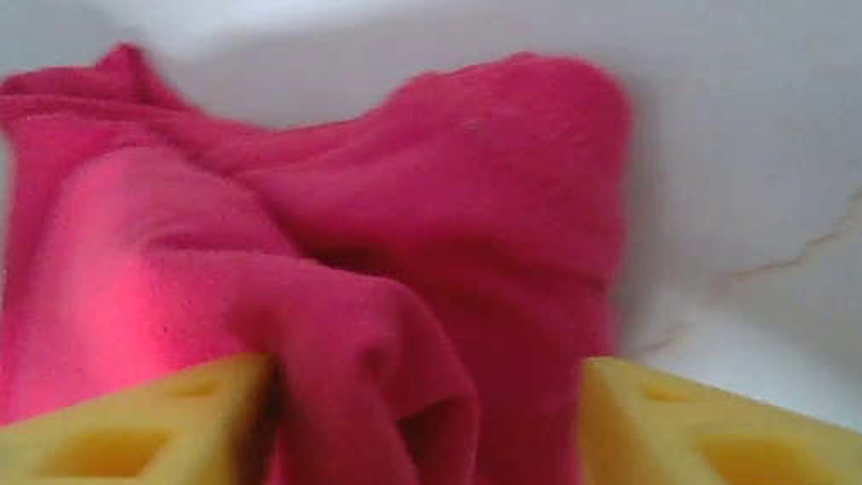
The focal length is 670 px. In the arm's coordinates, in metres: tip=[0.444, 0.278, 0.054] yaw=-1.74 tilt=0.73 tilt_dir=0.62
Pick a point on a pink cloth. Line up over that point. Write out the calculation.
Pink cloth: pixel (417, 253)
Where the gripper would land: (429, 386)
Offset right in the picture ≈ -0.006 m
Offset up in the picture ≈ 0.017 m
Picture right, in the arm's axes = (cos(yaw), sin(yaw)) = (cos(-1.74), sin(-1.74)) = (-0.168, -0.986)
Picture up, in the arm's axes = (-sin(yaw), cos(yaw)) = (0.986, -0.168)
Move = offset right × picture right + offset up × picture up = -0.006 × (-0.168, -0.986) + 0.017 × (0.986, -0.168) = (0.018, 0.003) m
Target = tip + move = (0.444, 0.278) + (0.018, 0.003) = (0.462, 0.281) m
Distance to move = √(0.018² + 0.003²) = 0.018 m
Lined up before moving (within 0.02 m)? 0.018 < 0.02, so yes
